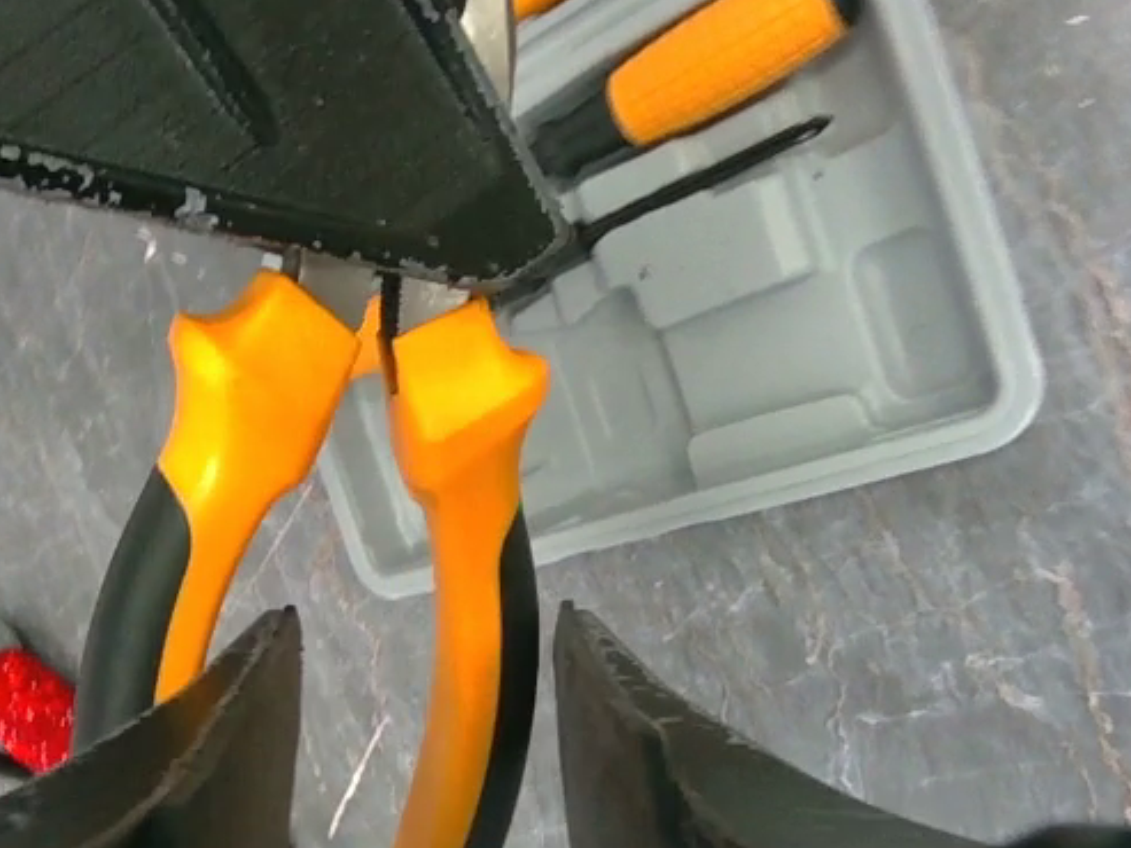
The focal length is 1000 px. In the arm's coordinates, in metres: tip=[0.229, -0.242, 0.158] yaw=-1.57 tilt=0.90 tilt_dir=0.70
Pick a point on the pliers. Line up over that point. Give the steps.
Pliers: pixel (267, 354)
Going straight down, the gripper lands at: (744, 490)
Offset right in the picture ≈ 0.005 m (as if seen from straight overhead; perspective puts the point's pixel left of the landing spot)
Offset up in the picture ≈ 0.043 m
Picture right, in the arm's axes = (cos(yaw), sin(yaw)) = (cos(-1.57), sin(-1.57)) = (0.001, -1.000)
Picture up, in the arm's axes = (-sin(yaw), cos(yaw)) = (1.000, 0.001)
Move = offset right × picture right + offset up × picture up = 0.005 × (0.001, -1.000) + 0.043 × (1.000, 0.001) = (0.043, -0.005) m
New position = tip + move = (0.229, -0.242) + (0.043, -0.005) = (0.272, -0.247) m
Length of the move = √(0.043² + (-0.005)²) = 0.043 m
Lined up before the move (within 0.02 m)? 0.043 ≥ 0.02, so no
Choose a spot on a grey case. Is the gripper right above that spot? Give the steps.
Grey case: pixel (781, 340)
Going straight down, the gripper lands at: (744, 490)
Offset right in the picture ≈ 0.001 m
Offset up in the picture ≈ 0.035 m
Picture right, in the arm's axes = (cos(yaw), sin(yaw)) = (cos(-1.57), sin(-1.57)) = (0.001, -1.000)
Picture up, in the arm's axes = (-sin(yaw), cos(yaw)) = (1.000, 0.001)
Move = offset right × picture right + offset up × picture up = 0.001 × (0.001, -1.000) + 0.035 × (1.000, 0.001) = (0.035, -0.001) m
New position = tip + move = (0.229, -0.242) + (0.035, -0.001) = (0.264, -0.243) m
Length of the move = √(0.035² + (-0.001)²) = 0.035 m
Lined up (within 0.02 m)? 0.035 ≥ 0.02, so no
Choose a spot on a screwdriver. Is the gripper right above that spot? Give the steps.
Screwdriver: pixel (767, 26)
Going straight down, the gripper lands at: (744, 490)
Offset right in the picture ≈ -0.002 m
Offset up in the picture ≈ 0.103 m
Picture right, in the arm's axes = (cos(yaw), sin(yaw)) = (cos(-1.57), sin(-1.57)) = (0.001, -1.000)
Picture up, in the arm's axes = (-sin(yaw), cos(yaw)) = (1.000, 0.001)
Move = offset right × picture right + offset up × picture up = -0.002 × (0.001, -1.000) + 0.103 × (1.000, 0.001) = (0.103, 0.002) m
New position = tip + move = (0.229, -0.242) + (0.103, 0.002) = (0.332, -0.240) m
Length of the move = √(0.103² + 0.002²) = 0.103 m
Lined up (within 0.02 m)? 0.103 ≥ 0.02, so no
